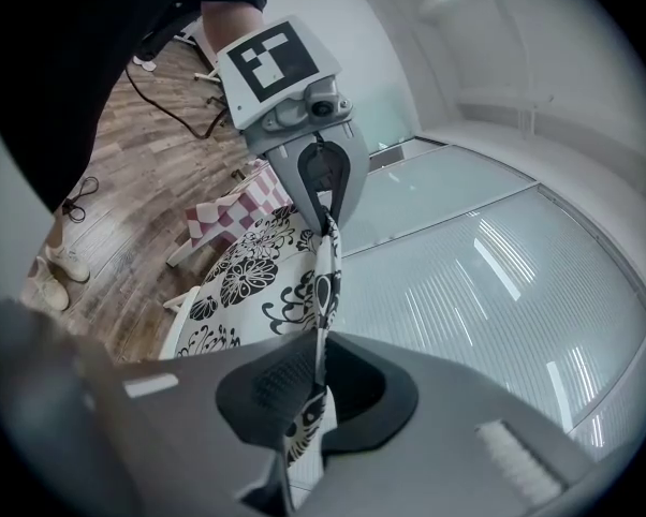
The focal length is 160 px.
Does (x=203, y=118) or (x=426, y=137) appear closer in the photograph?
(x=203, y=118)

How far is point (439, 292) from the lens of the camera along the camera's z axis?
23.74 inches

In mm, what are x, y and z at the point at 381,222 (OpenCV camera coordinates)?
(404, -246, 1059)

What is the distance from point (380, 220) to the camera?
1.08 m

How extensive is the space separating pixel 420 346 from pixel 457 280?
334 millimetres

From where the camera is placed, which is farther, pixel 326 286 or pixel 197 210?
pixel 197 210

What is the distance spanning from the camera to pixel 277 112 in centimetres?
10.0

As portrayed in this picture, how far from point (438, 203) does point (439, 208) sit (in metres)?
0.07

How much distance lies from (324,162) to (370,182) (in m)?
1.61

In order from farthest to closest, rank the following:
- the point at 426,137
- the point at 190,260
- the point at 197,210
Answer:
the point at 426,137 > the point at 190,260 > the point at 197,210

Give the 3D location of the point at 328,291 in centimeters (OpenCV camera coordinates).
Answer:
(0.4, 2.4, 11.7)

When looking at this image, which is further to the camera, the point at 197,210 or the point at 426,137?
the point at 426,137

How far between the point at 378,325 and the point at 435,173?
1381mm

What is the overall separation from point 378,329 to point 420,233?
59.5 centimetres

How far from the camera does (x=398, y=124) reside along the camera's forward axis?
6.337 feet

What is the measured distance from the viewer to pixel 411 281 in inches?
27.59

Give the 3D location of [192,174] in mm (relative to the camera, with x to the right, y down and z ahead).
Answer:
(-1094, -696, 1025)

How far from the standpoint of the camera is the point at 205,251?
101.5 cm

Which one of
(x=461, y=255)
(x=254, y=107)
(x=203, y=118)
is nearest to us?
(x=254, y=107)

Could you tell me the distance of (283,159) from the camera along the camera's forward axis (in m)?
0.13

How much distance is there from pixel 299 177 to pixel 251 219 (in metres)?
0.48

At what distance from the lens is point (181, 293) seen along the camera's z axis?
2.543 ft

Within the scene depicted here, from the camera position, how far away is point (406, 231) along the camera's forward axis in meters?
0.91
